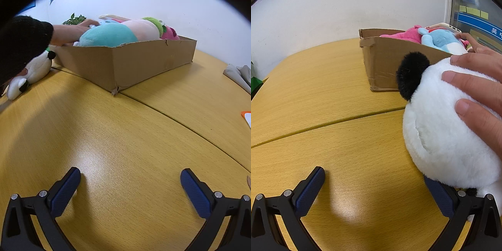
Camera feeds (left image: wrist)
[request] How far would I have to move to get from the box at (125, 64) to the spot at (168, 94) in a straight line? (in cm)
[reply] About 9.4 cm.
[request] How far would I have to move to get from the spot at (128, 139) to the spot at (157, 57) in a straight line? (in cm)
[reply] About 17.8 cm.
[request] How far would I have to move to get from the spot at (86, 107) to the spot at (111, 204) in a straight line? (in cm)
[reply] About 14.9 cm.
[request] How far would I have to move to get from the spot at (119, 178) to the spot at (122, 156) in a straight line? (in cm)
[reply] About 2.6 cm.
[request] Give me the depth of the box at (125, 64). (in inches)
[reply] It's 6.7 in away.
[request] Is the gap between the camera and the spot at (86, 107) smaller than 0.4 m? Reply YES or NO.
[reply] YES
